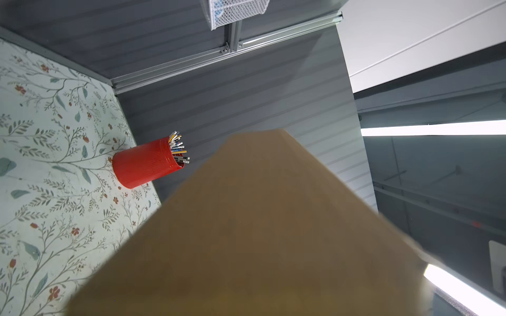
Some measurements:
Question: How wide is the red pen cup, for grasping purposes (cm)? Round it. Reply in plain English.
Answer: The estimated width of the red pen cup is 10 centimeters.

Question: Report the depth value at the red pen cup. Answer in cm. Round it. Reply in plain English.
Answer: From the viewpoint of this photo, the red pen cup is 48 centimeters away.

